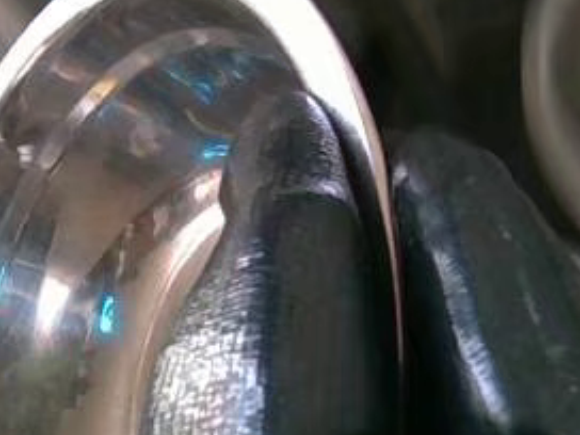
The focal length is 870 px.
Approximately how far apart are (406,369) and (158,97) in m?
0.097

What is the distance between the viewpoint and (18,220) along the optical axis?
17.1 cm

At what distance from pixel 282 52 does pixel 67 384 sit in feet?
0.317

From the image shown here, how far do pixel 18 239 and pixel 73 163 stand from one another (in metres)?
0.020

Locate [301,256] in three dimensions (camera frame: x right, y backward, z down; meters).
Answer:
(0.001, -0.065, 0.003)

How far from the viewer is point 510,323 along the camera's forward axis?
0.207 feet

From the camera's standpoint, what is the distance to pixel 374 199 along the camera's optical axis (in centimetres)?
7.9

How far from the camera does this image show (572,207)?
0.187 metres

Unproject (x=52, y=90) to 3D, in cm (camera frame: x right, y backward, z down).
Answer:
(-4.6, -16.1, -2.5)

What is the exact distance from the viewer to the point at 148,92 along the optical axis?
15.5 cm

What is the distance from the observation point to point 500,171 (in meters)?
0.078

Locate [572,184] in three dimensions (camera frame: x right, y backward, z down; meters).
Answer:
(0.061, -0.188, -0.008)

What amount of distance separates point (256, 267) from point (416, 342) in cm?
1.4

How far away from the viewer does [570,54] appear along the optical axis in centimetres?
21.9

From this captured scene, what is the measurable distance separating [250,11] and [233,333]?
55 mm

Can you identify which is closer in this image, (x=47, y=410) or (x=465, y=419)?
(x=465, y=419)

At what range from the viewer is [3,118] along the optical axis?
0.165 meters

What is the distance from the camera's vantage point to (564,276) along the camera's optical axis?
0.219ft
